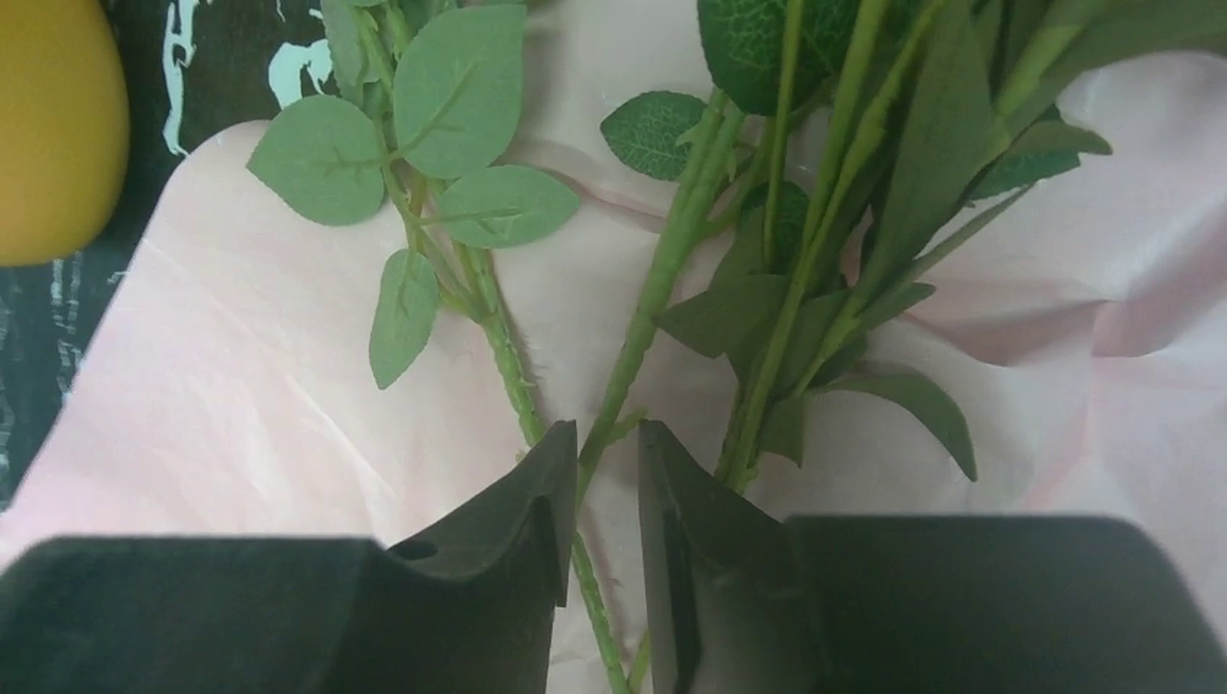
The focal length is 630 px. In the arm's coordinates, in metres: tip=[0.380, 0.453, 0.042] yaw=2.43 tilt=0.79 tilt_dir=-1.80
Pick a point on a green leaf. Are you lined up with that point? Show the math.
Green leaf: pixel (317, 152)
Going straight down, the gripper lands at: (613, 429)
Offset right in the image ≈ -0.071 m
Offset up in the image ≈ 0.067 m
Image right, in the arm's axes = (cos(yaw), sin(yaw)) = (cos(2.43), sin(2.43)) = (-0.757, 0.653)
Image up, in the arm's axes = (-sin(yaw), cos(yaw)) = (-0.653, -0.757)
Move = offset right × image right + offset up × image up = -0.071 × (-0.757, 0.653) + 0.067 × (-0.653, -0.757) = (0.010, -0.097) m
New position = tip + move = (0.380, 0.453) + (0.010, -0.097) = (0.390, 0.356) m
Length of the move = √(0.010² + (-0.097)²) = 0.098 m
Lined up (within 0.02 m)? 0.098 ≥ 0.02, so no
